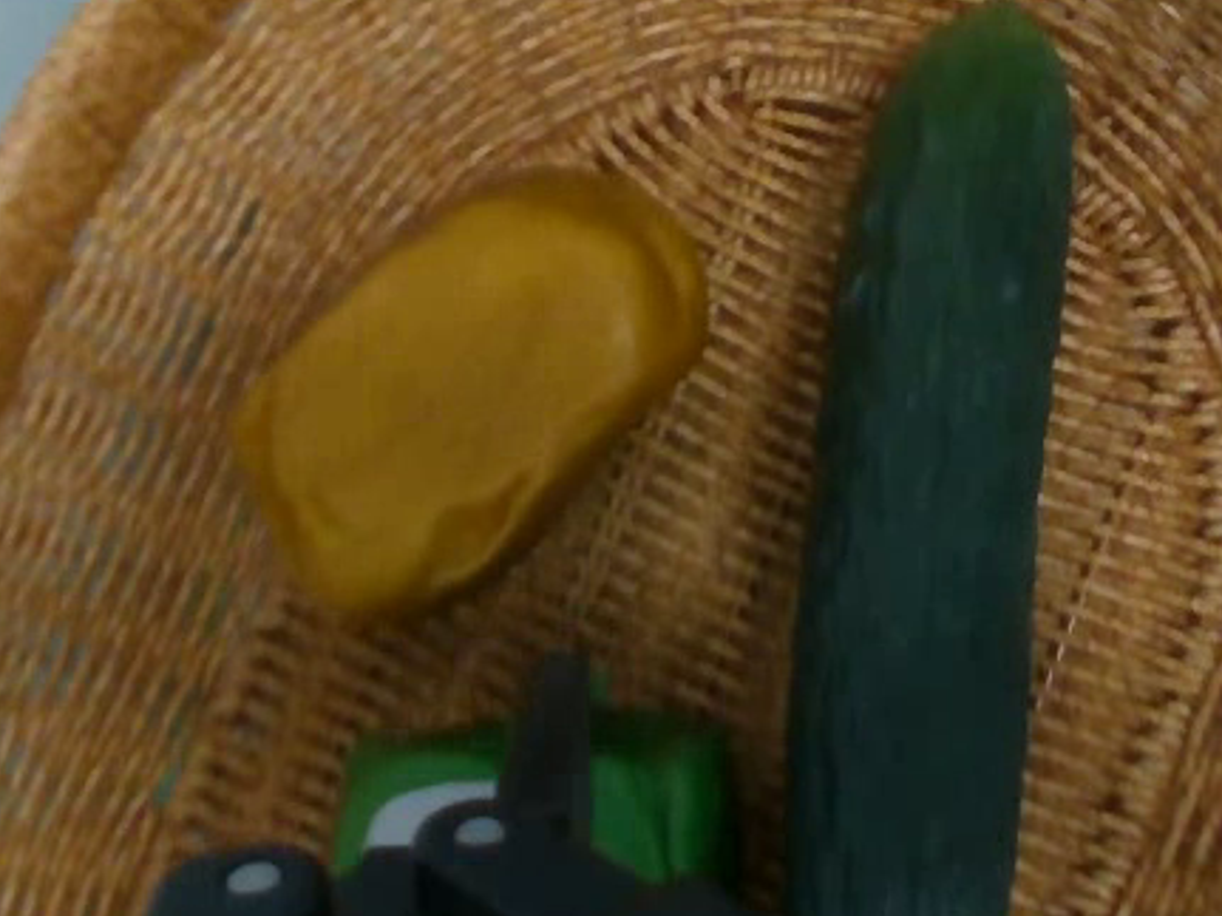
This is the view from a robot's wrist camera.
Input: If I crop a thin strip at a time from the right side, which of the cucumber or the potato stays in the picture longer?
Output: the potato
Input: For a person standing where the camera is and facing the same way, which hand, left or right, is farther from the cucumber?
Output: left
